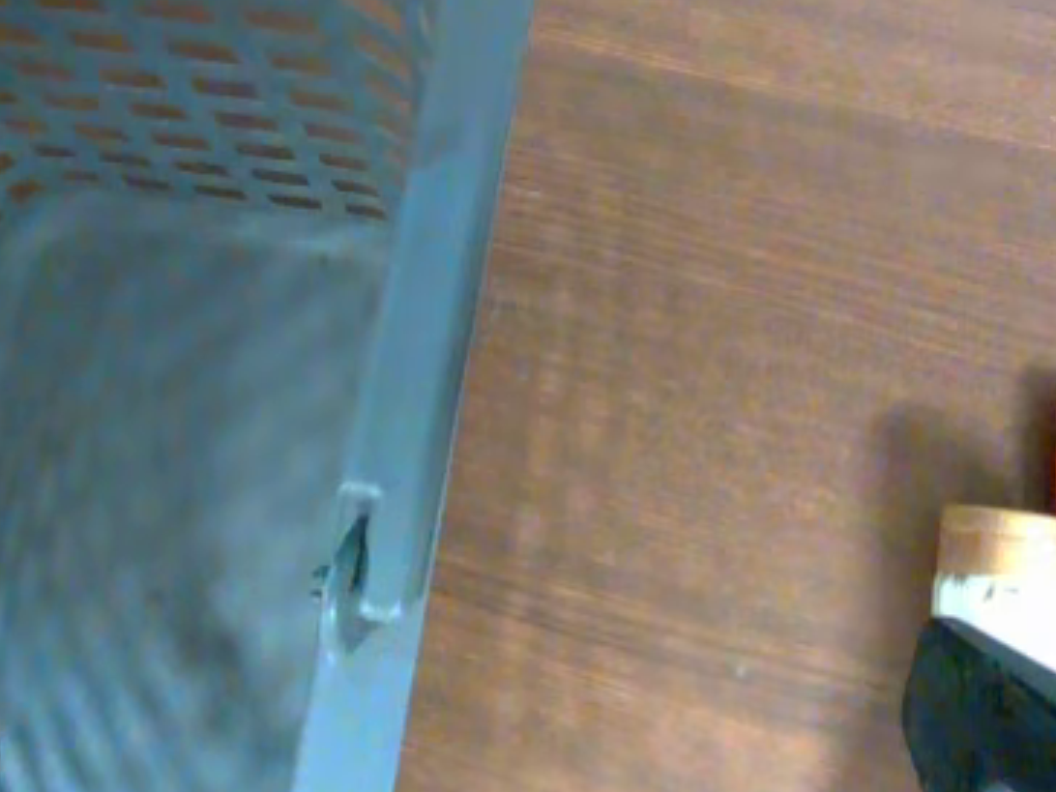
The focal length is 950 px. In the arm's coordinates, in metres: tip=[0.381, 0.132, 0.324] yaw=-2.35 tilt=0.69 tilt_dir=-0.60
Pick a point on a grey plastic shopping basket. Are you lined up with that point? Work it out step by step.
Grey plastic shopping basket: pixel (76, 71)
Where the gripper would land if it went straight down: (555, 586)
Error right in the picture ≈ -0.157 m
Error up in the picture ≈ 0.174 m
Picture right, in the arm's axes = (cos(yaw), sin(yaw)) = (cos(-2.35), sin(-2.35)) = (-0.703, -0.711)
Picture up, in the arm's axes = (-sin(yaw), cos(yaw)) = (0.711, -0.703)
Move = error right * picture right + error up * picture up = -0.157 * (-0.703, -0.711) + 0.174 * (0.711, -0.703) = (0.234, -0.011) m
Target = tip + move = (0.381, 0.132) + (0.234, -0.011) = (0.615, 0.121) m
Distance to move = sqrt(0.234^2 + (-0.011)^2) = 0.234 m
Lined up (within 0.02 m)? 0.234 >= 0.02, so no
